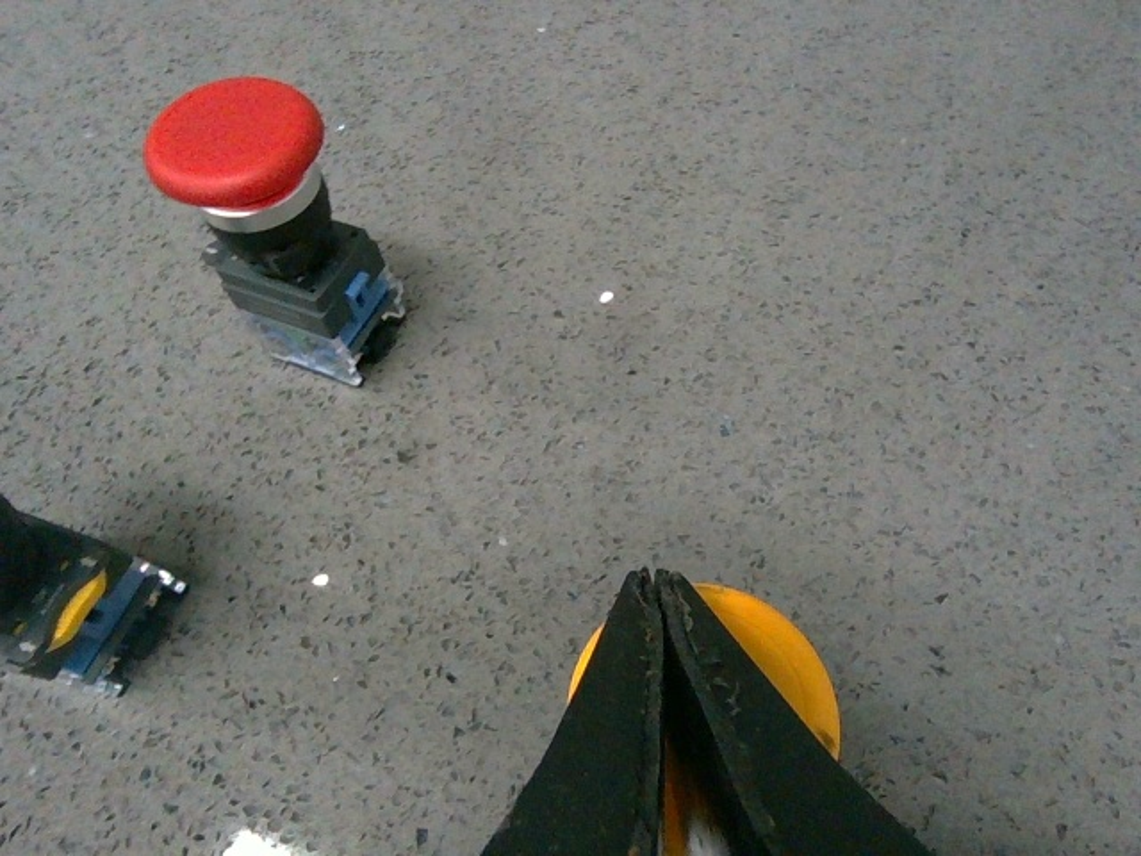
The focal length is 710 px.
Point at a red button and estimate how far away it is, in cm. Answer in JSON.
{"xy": [236, 143], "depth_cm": 15.4}
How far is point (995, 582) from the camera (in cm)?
18.6
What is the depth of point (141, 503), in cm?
19.5
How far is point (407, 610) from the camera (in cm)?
18.3
